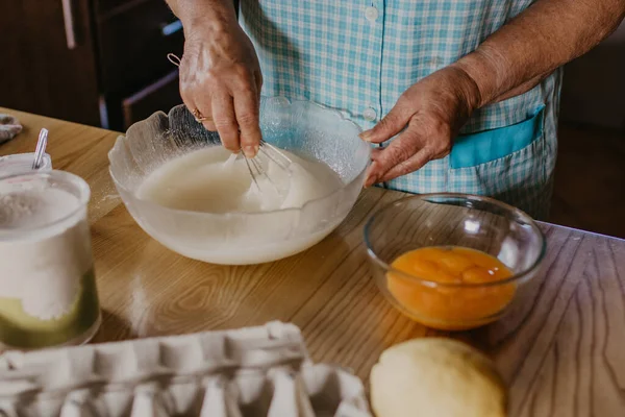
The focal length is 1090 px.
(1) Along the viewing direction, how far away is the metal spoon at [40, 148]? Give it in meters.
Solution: 1.099 m
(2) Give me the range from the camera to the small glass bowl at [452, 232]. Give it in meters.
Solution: 1.140 m
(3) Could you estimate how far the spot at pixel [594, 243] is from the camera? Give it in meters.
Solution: 1.146 m
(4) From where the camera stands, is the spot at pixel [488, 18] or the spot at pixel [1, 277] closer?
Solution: the spot at pixel [1, 277]
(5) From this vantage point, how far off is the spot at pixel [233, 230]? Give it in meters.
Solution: 1.037 m
